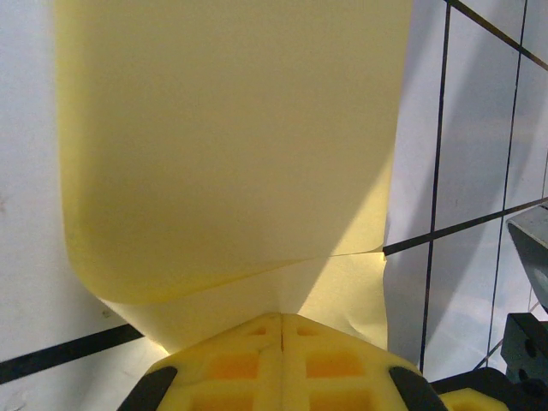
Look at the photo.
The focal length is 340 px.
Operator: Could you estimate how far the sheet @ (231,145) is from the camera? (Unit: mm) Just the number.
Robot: 78
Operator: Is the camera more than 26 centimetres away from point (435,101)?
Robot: No
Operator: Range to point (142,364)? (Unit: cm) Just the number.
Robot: 7.1
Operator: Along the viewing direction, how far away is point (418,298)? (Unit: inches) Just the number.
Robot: 6.0
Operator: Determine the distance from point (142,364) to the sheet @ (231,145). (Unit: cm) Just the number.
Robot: 5.1
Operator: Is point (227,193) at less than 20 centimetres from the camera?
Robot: Yes
